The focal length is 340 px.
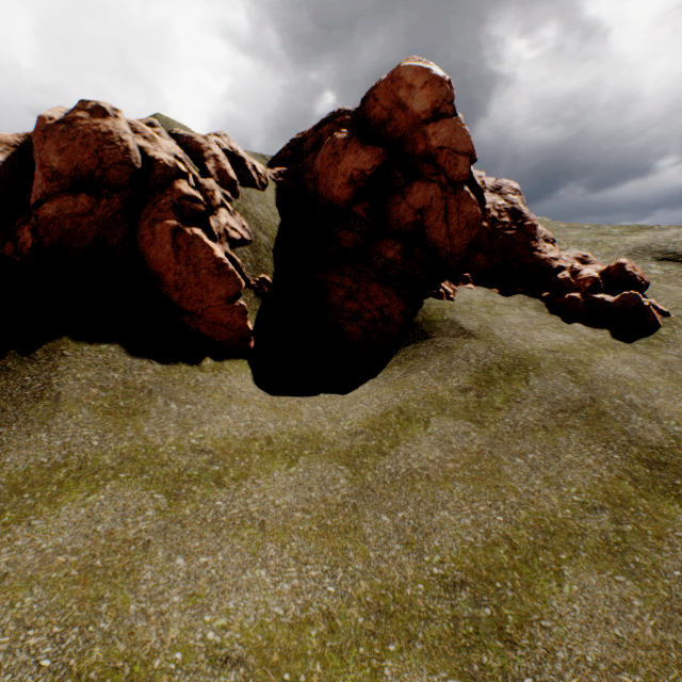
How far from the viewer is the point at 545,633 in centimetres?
441

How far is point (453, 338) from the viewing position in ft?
33.1

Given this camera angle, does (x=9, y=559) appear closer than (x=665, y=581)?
Yes

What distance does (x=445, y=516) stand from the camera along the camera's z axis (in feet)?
18.7

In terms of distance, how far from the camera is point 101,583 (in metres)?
4.13

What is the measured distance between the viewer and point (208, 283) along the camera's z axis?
8672mm

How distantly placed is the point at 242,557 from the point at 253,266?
8241mm

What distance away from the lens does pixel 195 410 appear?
7070mm

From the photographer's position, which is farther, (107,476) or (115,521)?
(107,476)

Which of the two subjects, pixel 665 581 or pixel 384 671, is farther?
pixel 665 581

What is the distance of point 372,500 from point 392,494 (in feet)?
1.26

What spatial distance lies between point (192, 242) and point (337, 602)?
26.2ft

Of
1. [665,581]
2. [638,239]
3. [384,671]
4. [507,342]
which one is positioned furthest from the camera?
[638,239]

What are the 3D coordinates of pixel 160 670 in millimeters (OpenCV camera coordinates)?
(-1885, 3442, 3559)

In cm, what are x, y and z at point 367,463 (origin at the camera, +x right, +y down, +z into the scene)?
(51, 238, 664)

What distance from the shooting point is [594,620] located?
15.0ft

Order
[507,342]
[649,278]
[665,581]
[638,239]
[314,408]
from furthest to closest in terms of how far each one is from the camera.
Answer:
[638,239]
[649,278]
[507,342]
[314,408]
[665,581]

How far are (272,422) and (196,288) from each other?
13.1ft

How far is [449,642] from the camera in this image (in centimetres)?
433

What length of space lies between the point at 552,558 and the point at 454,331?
243 inches

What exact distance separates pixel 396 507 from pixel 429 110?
12.9 meters

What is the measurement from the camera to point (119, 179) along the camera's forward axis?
808 cm

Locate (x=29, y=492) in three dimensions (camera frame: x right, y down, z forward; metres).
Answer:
(-4.74, 2.31, 5.18)
